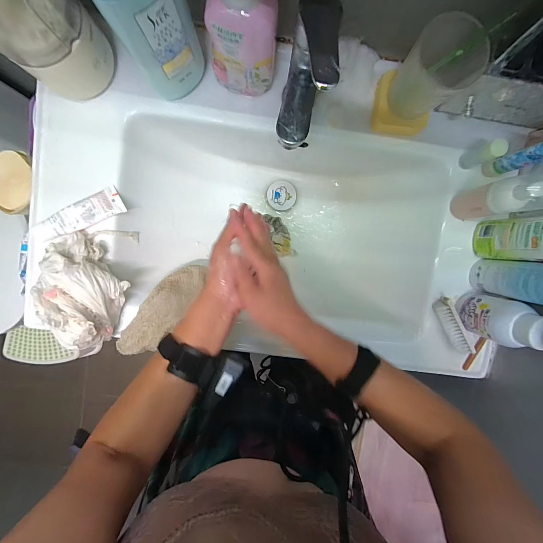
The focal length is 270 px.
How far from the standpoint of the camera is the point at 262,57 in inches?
13.95

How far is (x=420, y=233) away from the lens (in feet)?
1.66

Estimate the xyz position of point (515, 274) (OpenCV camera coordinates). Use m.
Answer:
(0.356, 0.004, 0.400)

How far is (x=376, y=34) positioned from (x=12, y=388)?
7.038 feet

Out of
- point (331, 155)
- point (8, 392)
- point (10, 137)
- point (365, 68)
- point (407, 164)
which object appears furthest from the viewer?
point (8, 392)

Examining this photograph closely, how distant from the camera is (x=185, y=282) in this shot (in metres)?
0.50

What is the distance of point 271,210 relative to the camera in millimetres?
615

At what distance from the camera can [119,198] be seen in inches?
17.60

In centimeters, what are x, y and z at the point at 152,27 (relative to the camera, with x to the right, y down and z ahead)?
(-12.7, -26.0, 29.2)

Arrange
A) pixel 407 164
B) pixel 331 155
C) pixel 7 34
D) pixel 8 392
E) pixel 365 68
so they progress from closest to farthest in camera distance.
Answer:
pixel 7 34 < pixel 365 68 < pixel 407 164 < pixel 331 155 < pixel 8 392

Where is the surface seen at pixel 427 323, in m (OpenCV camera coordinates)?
(0.275, 0.092, 0.482)

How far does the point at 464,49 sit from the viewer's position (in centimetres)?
34.2

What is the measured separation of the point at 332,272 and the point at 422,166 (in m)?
0.26

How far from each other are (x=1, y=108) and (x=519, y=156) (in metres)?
1.04

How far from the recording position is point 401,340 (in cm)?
51.1

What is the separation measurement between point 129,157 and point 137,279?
0.20m

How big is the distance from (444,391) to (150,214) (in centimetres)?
68.7

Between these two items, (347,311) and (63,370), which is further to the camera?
(63,370)

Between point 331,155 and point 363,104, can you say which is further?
point 331,155

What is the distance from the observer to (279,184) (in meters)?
0.59

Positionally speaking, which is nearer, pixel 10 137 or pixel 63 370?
pixel 10 137

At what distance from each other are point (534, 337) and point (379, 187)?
0.35m

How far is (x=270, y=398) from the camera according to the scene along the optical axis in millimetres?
435
